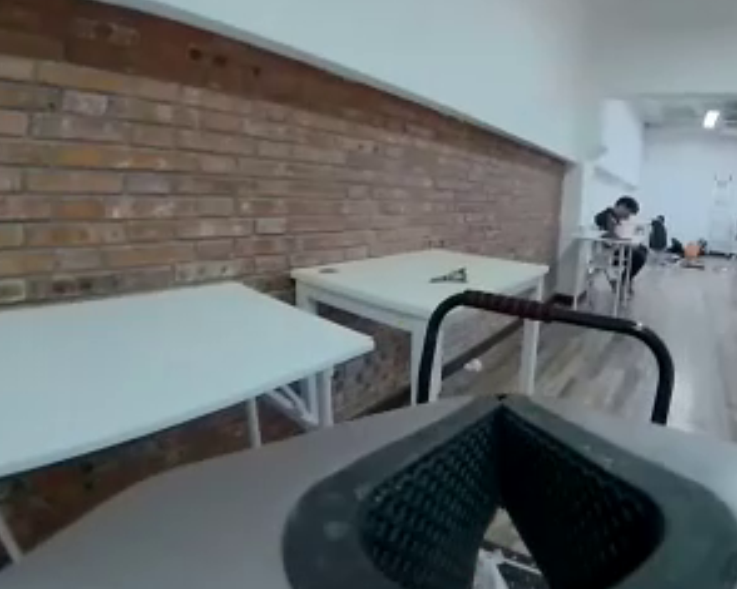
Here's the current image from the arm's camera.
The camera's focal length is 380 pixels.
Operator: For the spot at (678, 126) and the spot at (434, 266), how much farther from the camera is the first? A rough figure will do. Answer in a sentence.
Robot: The spot at (678, 126) is farther from the camera than the spot at (434, 266) by 2.4 m.
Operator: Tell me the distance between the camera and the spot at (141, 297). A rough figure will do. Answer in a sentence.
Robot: Relative to the camera, the spot at (141, 297) sits at a depth of 1.0 m.
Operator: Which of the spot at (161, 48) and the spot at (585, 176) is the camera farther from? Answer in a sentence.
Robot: Of the spot at (161, 48) and the spot at (585, 176), the one farther from the camera is the spot at (585, 176).
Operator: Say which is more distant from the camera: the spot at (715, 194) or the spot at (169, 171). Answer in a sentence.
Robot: Of the spot at (715, 194) and the spot at (169, 171), the more distant from the viewpoint is the spot at (715, 194).
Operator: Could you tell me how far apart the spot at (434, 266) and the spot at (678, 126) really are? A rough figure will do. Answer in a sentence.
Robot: The spot at (434, 266) and the spot at (678, 126) are 5.2 m apart.
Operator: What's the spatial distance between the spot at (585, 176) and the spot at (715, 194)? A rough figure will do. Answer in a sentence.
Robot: The 3D distance between the spot at (585, 176) and the spot at (715, 194) comes to 2.9 m.
